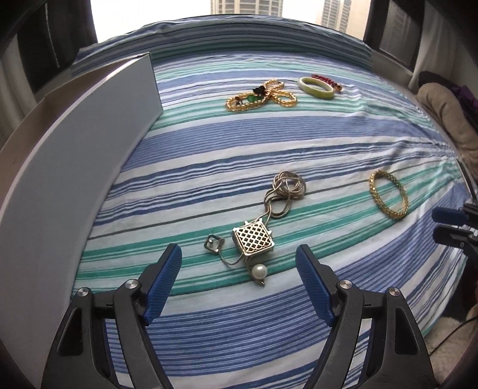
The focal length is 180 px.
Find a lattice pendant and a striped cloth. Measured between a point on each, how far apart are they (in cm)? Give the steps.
Lattice pendant: pixel (253, 239), depth ≈ 12.8 cm
Striped cloth: pixel (198, 176), depth ≈ 17.4 cm
Gap across the image ≈ 7.0 cm
Depth gap = 17.4 − 12.8 = 4.6 cm
Distance = √(gap across the image² + depth gap²) = √(7.0² + 4.6²) = 8.4 cm
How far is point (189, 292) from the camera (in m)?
0.118
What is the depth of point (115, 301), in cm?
5.6
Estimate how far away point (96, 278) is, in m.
0.114
